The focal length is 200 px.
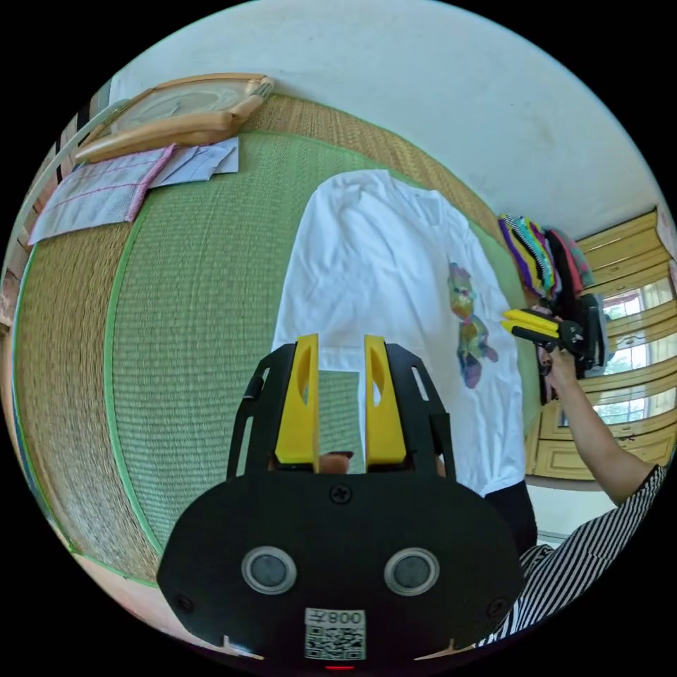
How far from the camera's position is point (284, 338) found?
18.4cm

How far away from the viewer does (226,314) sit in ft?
0.538

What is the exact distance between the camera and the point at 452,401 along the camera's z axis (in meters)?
0.275

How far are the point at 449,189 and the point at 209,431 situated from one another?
0.776m

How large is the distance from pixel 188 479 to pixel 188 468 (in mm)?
13

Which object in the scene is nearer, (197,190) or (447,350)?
(197,190)

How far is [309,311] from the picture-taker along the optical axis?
200 millimetres

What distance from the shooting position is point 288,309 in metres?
0.189

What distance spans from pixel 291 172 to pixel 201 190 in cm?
12.9

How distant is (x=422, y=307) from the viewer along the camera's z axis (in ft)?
0.905

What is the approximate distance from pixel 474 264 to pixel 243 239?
48.2 centimetres

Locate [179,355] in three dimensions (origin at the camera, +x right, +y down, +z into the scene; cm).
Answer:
(-14.2, 1.0, 14.0)

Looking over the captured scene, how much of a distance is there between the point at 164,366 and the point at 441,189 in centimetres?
69.5

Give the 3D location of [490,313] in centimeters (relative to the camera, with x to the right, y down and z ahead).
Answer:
(34.9, -7.0, 38.4)

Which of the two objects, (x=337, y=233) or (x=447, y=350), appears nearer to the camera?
(x=337, y=233)

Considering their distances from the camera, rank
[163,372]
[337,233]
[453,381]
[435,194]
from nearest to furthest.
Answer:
[163,372]
[337,233]
[453,381]
[435,194]

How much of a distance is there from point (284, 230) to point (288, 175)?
108 millimetres

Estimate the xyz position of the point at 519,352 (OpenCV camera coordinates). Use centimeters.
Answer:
(55.0, 2.7, 46.4)

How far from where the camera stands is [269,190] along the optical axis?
199 mm

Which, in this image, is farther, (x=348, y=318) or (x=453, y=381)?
(x=453, y=381)

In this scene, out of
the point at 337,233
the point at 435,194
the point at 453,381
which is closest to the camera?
the point at 337,233

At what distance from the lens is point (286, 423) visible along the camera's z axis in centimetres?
7.0

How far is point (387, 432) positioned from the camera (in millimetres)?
68
